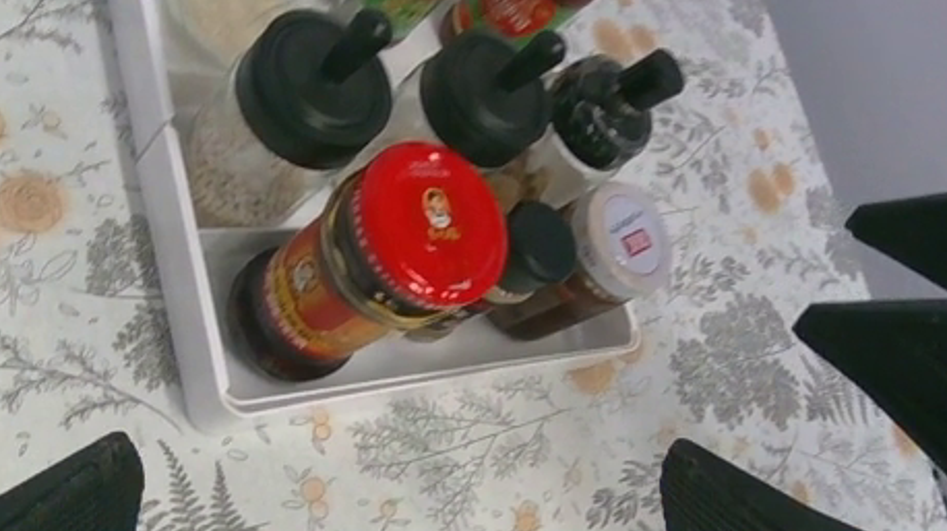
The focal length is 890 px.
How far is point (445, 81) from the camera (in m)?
0.402
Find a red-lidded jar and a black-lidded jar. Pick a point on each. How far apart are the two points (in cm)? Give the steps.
Red-lidded jar: at (395, 259), depth ≈ 31.7 cm
Black-lidded jar: at (298, 108), depth ≈ 34.6 cm
Difference across the image ≈ 7.2 cm
Depth difference = 34.6 − 31.7 = 2.9 cm
Total distance = √(difference across the image² + depth difference²) = √(7.2² + 2.9²) = 7.8 cm
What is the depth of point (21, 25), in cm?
41.2
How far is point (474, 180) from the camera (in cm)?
34.8
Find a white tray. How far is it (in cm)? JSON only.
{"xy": [474, 346], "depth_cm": 50.7}
